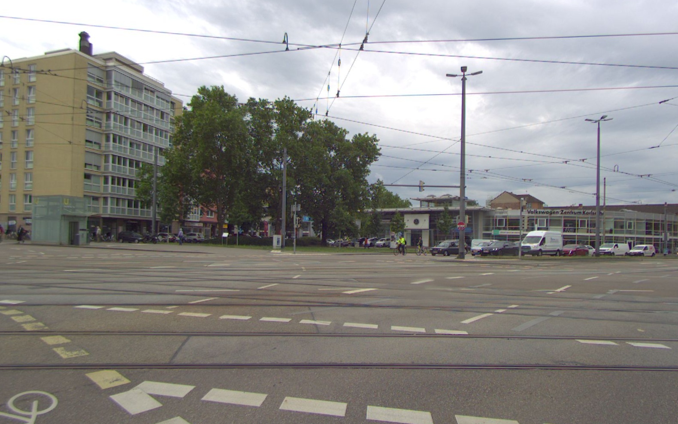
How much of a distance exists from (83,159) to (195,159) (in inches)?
589

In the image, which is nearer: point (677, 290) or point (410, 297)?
point (410, 297)

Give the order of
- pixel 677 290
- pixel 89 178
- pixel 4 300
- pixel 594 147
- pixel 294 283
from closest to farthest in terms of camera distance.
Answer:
pixel 4 300 → pixel 294 283 → pixel 677 290 → pixel 594 147 → pixel 89 178

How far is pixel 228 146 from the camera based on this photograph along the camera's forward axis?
4926 cm

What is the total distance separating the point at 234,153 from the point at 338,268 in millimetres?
36608

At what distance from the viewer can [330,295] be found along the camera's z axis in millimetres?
9430

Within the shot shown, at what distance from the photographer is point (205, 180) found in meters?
52.1

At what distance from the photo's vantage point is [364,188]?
207 ft

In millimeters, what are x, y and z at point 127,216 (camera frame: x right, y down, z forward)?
(-30472, 618, 59415)

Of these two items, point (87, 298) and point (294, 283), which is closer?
point (87, 298)

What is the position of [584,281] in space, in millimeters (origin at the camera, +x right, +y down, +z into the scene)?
(8082, 2211, 14286)

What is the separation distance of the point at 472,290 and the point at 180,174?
48.2 m

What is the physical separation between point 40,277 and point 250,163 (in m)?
43.0

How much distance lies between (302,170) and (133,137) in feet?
82.3

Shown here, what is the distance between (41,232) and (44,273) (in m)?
30.0

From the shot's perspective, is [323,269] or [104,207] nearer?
[323,269]

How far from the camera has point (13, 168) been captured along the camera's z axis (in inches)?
2112

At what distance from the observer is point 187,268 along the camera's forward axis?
49.2ft

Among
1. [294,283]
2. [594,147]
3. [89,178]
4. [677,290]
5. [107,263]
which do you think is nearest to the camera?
[294,283]

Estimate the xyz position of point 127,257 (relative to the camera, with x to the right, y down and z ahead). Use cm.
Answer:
(-1034, 212, 2009)

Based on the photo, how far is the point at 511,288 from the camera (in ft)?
38.7

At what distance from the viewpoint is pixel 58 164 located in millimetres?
51126

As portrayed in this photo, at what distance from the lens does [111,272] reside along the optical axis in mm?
12749
